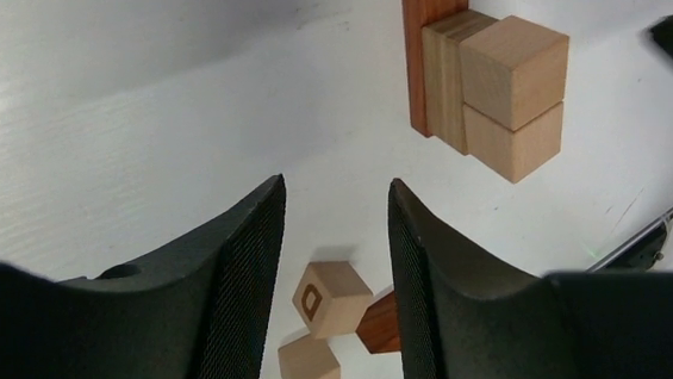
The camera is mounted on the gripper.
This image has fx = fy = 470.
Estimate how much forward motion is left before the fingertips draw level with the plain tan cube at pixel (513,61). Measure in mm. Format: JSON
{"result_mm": 47}

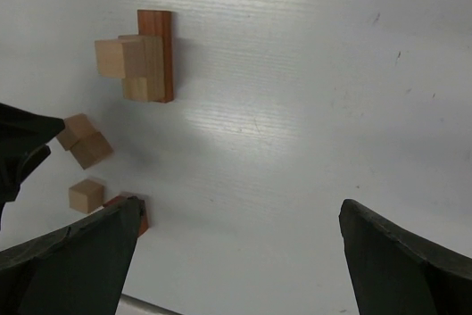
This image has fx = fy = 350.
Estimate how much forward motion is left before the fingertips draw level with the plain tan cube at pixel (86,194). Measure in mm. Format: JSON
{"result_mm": 165}

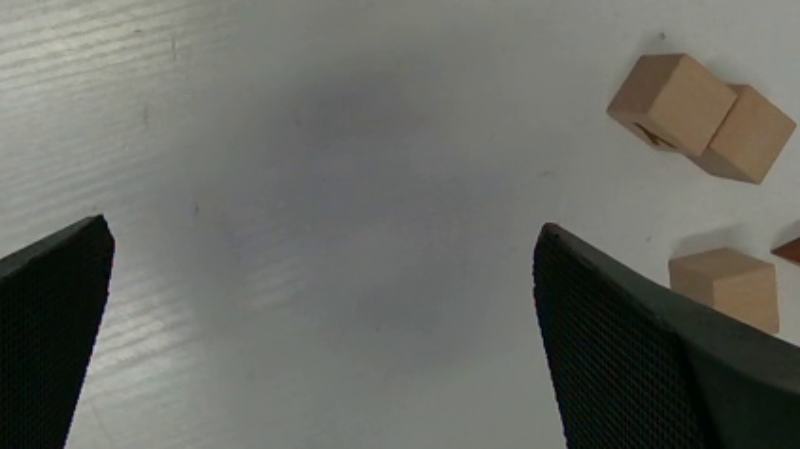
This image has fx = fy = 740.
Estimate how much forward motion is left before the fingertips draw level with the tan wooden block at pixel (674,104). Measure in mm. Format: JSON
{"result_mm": 114}

